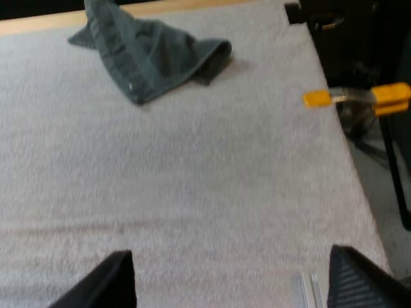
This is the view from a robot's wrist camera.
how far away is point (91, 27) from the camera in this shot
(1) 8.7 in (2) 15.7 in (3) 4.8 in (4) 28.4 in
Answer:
4
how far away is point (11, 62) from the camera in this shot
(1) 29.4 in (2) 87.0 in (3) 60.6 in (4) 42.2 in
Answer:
1
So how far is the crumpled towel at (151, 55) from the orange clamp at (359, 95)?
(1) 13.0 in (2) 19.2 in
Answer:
1
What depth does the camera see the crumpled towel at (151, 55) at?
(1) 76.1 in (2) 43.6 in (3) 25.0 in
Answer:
3
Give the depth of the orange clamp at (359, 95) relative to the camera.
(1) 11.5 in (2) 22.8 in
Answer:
2
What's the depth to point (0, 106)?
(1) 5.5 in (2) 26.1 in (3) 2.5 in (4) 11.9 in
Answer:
2
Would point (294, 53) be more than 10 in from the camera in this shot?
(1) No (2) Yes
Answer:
2
